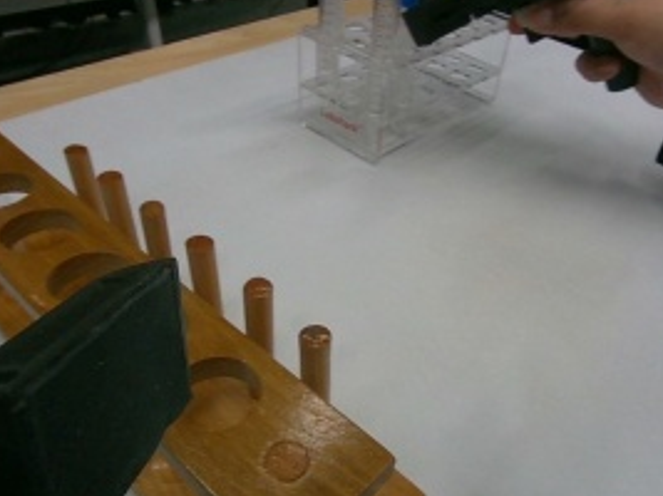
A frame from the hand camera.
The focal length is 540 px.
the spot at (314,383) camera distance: 0.17 metres.
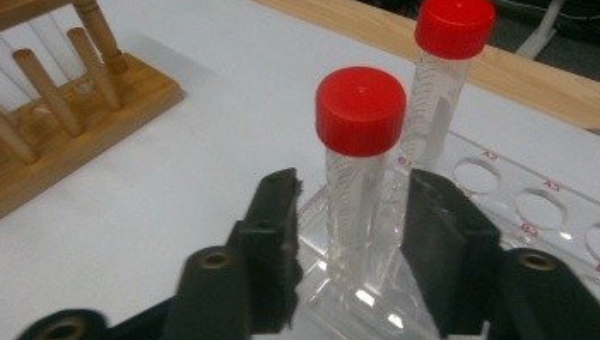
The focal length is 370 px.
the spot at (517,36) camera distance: 1.43 metres.
